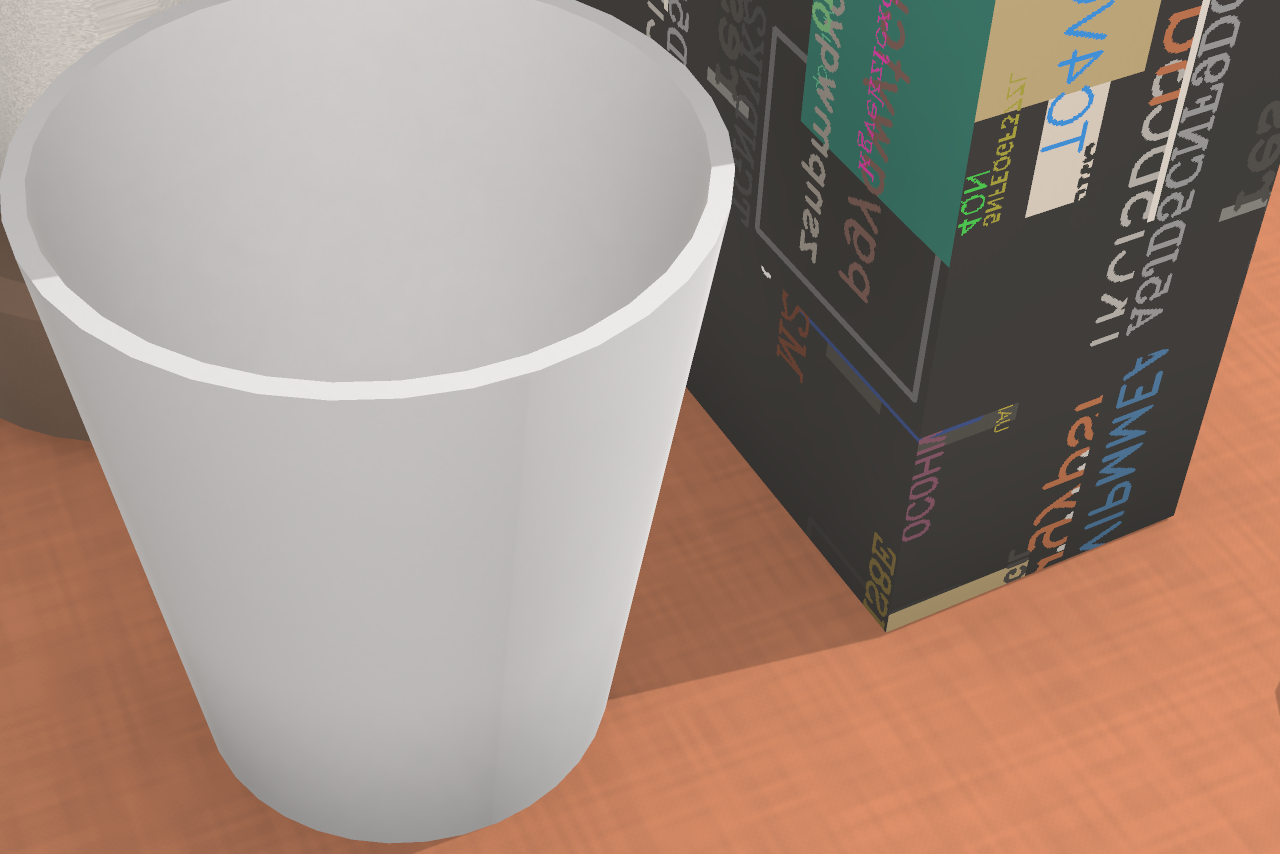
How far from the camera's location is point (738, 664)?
1.090ft

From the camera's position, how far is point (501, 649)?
10.68 inches

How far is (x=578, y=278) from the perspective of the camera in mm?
306

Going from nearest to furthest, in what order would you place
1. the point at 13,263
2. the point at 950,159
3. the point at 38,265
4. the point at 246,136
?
1. the point at 38,265
2. the point at 950,159
3. the point at 246,136
4. the point at 13,263

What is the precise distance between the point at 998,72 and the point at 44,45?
152mm

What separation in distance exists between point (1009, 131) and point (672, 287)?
60 mm

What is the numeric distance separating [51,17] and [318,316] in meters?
0.06

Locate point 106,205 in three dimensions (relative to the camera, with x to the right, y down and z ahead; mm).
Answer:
(-73, -30, 279)

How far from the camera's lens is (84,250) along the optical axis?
27.3cm

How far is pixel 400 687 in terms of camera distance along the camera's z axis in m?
0.27

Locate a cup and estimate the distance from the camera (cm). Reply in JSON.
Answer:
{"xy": [380, 241], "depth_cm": 31.4}

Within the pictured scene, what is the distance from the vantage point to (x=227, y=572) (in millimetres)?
257

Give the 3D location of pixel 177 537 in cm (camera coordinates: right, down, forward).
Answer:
(-5.8, 1.4, 25.8)

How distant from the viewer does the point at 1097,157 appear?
0.28 m

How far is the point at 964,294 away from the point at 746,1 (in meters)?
0.06

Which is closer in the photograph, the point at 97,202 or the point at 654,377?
the point at 654,377

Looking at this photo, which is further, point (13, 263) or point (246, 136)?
point (13, 263)

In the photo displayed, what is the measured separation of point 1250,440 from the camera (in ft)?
1.23
